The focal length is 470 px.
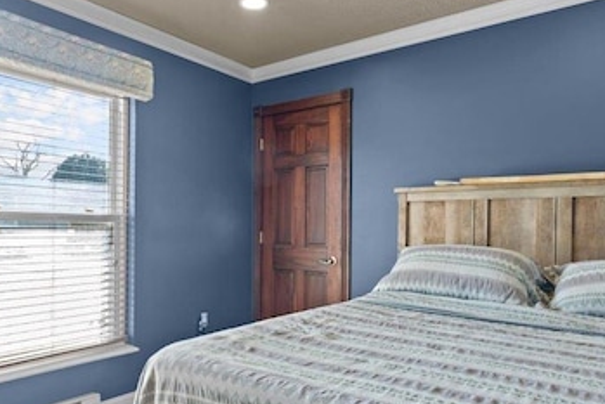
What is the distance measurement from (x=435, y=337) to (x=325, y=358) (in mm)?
472

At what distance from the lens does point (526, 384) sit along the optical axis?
1160 millimetres

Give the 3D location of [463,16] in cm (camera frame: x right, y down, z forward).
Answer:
(96, -111, 305)

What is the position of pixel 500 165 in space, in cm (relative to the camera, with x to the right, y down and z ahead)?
(116, -20, 297)

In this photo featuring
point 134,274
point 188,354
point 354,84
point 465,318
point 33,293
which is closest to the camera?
point 188,354

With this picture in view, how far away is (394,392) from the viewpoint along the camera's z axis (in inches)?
42.4

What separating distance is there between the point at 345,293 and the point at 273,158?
1254 millimetres

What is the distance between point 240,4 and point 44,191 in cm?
157

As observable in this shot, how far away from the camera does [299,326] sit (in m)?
1.71

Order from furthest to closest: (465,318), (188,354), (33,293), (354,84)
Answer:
(354,84), (33,293), (465,318), (188,354)

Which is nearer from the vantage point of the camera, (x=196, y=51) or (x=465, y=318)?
(x=465, y=318)

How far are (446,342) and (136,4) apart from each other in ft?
8.15

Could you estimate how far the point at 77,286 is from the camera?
8.83 ft

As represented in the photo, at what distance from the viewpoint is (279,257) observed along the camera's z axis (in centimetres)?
383

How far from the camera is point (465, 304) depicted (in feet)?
7.00

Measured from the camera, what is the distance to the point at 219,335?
1.53 meters

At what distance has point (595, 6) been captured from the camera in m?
2.74

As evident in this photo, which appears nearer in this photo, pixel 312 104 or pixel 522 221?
pixel 522 221

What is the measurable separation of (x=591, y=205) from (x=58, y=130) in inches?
115

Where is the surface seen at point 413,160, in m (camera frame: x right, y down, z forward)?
(0.72, -0.27, 3.27)

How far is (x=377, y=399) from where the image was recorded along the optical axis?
1.04 metres

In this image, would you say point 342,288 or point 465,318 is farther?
point 342,288

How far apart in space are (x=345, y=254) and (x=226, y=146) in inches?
50.1
